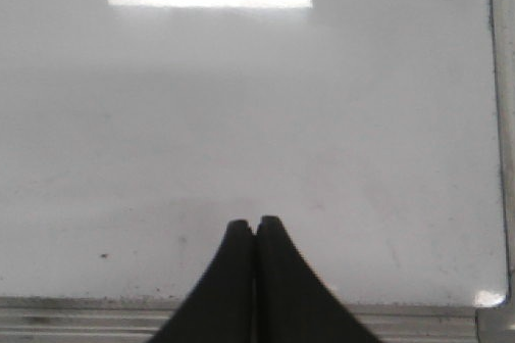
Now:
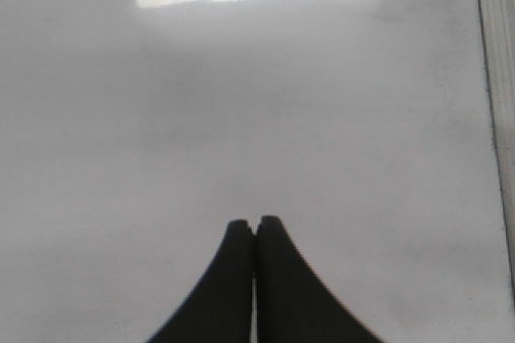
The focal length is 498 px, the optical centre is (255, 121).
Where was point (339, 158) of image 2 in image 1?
[320, 22]
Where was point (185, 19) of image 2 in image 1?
out of view
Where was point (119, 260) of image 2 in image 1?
[51, 112]
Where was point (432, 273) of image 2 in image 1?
[414, 155]
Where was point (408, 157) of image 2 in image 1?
[397, 29]
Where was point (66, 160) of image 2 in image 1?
out of view
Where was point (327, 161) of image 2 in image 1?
[307, 24]
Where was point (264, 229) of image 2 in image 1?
on the gripper
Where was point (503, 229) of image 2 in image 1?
[494, 114]
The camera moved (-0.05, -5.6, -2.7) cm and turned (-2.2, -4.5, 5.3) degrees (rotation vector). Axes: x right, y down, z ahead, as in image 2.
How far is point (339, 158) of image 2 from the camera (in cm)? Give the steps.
Match in image 1: (320, 22)
Lens distortion: small
Without the rotation = (320, 22) rotated by (2.2, 4.5, -5.3) degrees = (350, -7)
Parallax in y = -7 − 158 = -165 px
Pixels from centre = -7 − 121 = -128 px
Depth = (focal length × move down − pixels from centre × move ahead) ÷ parallax = (498 × (-5.6) − (-128) × (-2.7)) ÷ (-165) = (-2788.8 − 345.6) ÷ (-165) = -3134.4 ÷ (-165) = 19.0 cm
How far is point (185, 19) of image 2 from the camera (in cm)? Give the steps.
Match in image 1: out of view, so can't triangulate
Depth ≈ 19.6 cm
